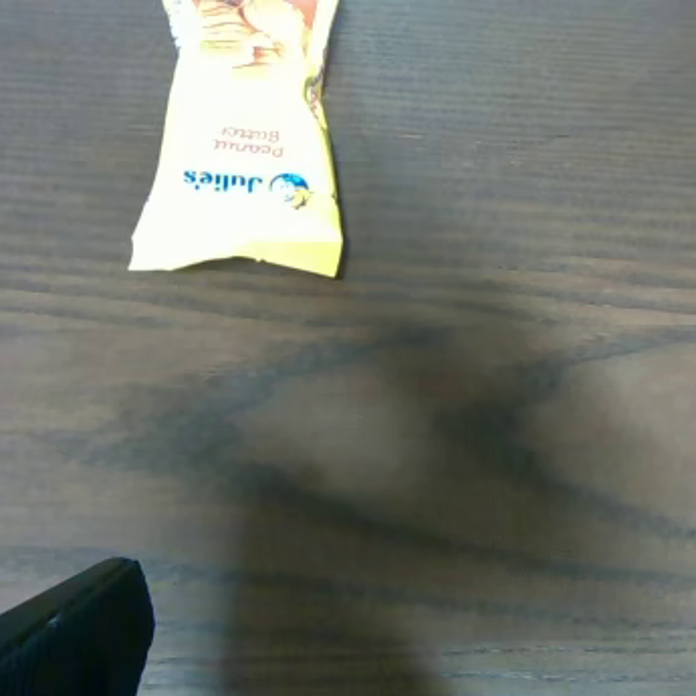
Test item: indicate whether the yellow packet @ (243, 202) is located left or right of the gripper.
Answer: left
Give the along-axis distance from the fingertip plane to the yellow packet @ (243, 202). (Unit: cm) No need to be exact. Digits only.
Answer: 14
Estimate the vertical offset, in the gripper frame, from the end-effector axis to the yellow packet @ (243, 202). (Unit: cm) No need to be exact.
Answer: up: 3
